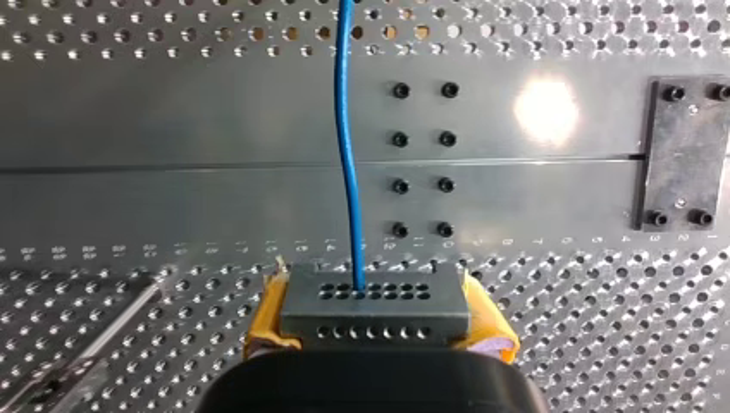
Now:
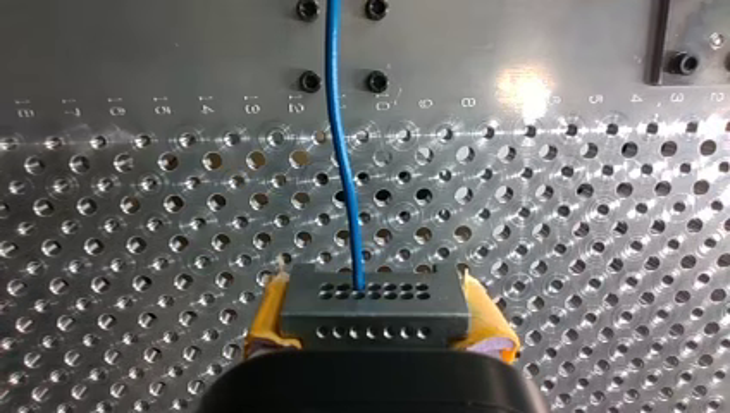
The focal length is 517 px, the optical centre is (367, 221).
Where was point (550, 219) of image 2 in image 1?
[565, 319]
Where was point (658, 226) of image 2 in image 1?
[644, 324]
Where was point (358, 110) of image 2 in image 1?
[431, 248]
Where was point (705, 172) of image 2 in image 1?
[676, 288]
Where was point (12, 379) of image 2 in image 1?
out of view
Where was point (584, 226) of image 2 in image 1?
[590, 323]
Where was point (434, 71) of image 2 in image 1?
[484, 222]
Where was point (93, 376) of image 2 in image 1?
out of view
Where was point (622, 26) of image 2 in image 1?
[614, 193]
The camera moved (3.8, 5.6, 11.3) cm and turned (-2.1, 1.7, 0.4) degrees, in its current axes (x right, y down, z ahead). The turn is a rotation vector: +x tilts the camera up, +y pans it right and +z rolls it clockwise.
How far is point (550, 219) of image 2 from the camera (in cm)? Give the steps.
Match in image 1: (565, 319)
Lens distortion: small
Without the rotation = (565, 319) rotated by (2.1, -1.7, -0.4) degrees = (547, 297)
Shift in y = 297 - 219 = 78 px
Pixels from centre = 297 - 221 = 76 px
Depth = (focal length * move down - pixels from centre * move ahead) / shift = (517 * 5.6 - 76 * 11.3) / 78 = (2895.2 - 858.8) / 78 = 2036.4 / 78 = 26.1 cm
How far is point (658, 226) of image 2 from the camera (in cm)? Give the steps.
Match in image 1: (644, 324)
Lens distortion: small
Without the rotation = (644, 324) rotated by (2.1, -1.7, -0.4) degrees = (623, 301)
Shift in y = 301 - 226 = 75 px
Pixels from centre = 301 - 221 = 80 px
Depth = (focal length * move down - pixels from centre * move ahead) / shift = (517 * 5.6 - 80 * 11.3) / 75 = (2895.2 - 904) / 75 = 1991.2 / 75 = 26.5 cm
